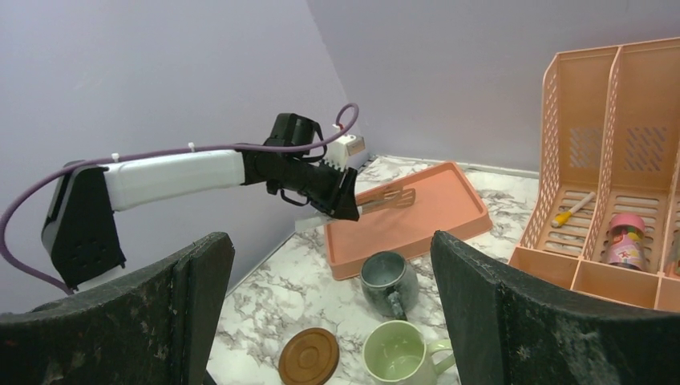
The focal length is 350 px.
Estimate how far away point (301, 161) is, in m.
0.588
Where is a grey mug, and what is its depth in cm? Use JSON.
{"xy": [388, 276], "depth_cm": 58.4}
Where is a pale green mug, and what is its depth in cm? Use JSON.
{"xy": [398, 350], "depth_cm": 50.7}
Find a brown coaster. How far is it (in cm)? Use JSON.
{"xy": [310, 354], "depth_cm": 59.6}
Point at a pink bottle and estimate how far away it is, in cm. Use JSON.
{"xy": [626, 224], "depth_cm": 52.3}
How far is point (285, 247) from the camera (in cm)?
87.4
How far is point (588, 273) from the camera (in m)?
0.453
